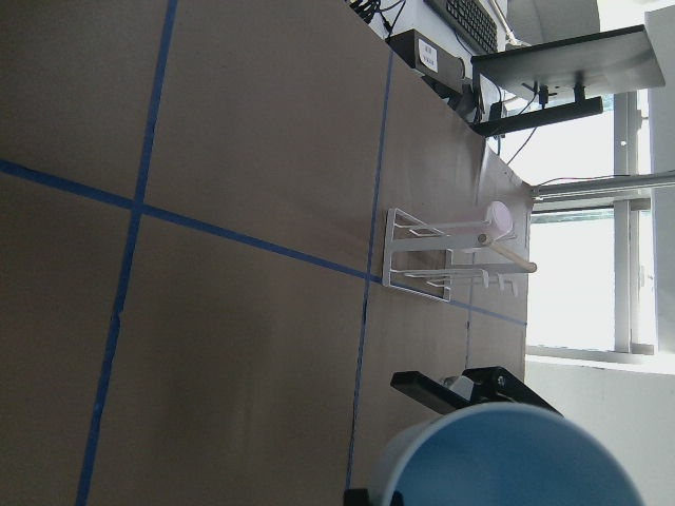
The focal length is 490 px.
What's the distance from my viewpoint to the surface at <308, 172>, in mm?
664 millimeters
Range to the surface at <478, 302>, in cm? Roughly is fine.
111 centimeters
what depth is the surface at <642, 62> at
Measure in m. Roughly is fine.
1.00 meters
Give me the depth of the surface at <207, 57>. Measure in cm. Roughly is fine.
54 centimeters
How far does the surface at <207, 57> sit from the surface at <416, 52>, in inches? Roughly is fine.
23 inches
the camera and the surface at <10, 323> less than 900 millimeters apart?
Yes
